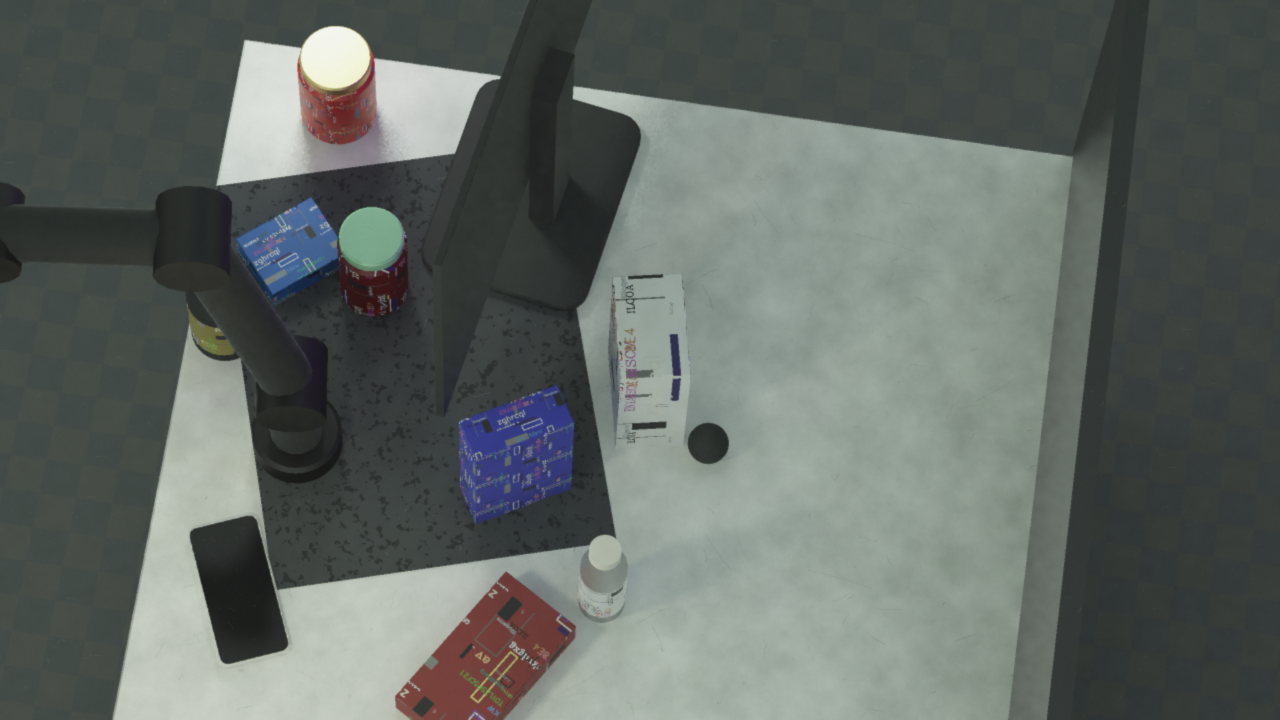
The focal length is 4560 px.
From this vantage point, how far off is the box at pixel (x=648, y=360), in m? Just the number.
4.23
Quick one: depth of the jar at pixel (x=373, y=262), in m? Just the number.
4.31
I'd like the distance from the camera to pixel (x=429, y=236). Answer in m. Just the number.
4.45
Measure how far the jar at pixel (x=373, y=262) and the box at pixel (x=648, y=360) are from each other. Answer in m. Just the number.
0.29
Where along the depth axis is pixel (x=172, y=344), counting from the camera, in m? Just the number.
5.09
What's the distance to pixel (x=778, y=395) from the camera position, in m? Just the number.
4.41
